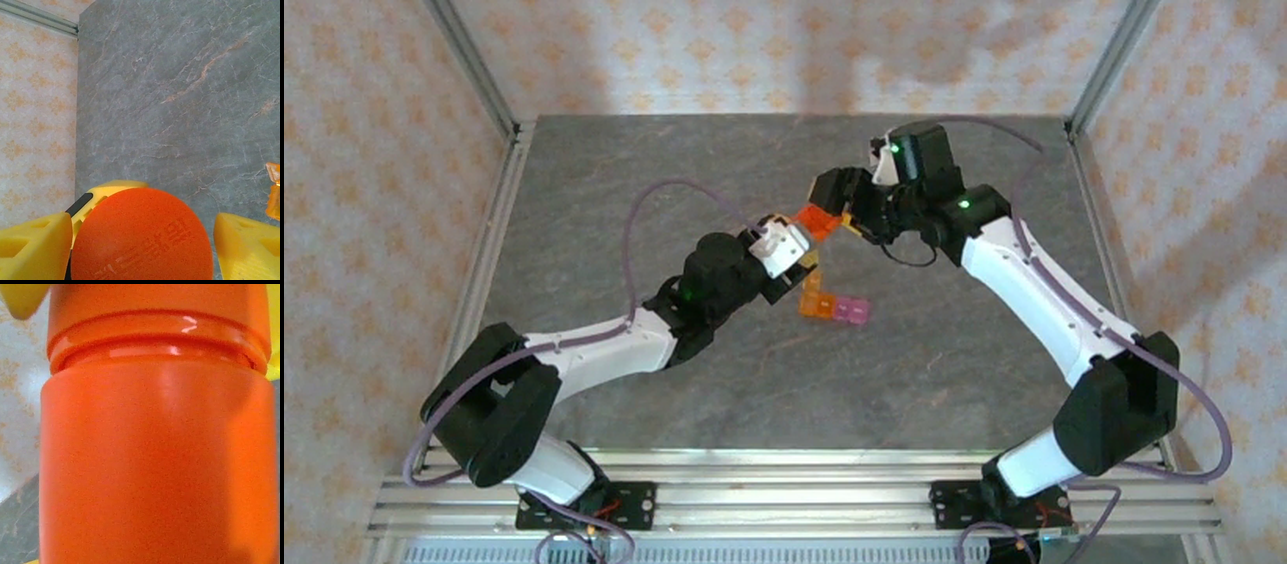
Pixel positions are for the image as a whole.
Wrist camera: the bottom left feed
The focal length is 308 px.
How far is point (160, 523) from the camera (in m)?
0.052
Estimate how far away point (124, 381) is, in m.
0.052
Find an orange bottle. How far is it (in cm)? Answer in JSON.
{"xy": [159, 461], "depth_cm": 5.2}
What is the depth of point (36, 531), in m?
0.415
